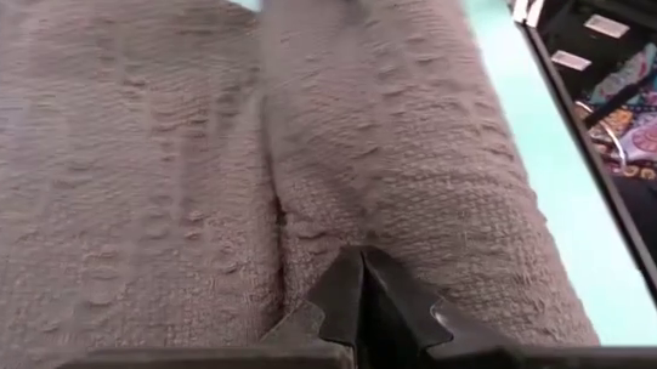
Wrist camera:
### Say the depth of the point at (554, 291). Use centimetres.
Somewhere near 9.4 cm.

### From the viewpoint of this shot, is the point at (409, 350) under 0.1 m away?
Yes

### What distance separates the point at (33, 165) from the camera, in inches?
Its depth is about 4.8 in.

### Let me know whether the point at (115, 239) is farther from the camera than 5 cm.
Yes

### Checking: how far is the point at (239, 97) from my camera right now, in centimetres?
Estimated at 15.0 cm.

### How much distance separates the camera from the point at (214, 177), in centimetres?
It's 13.3 cm away.

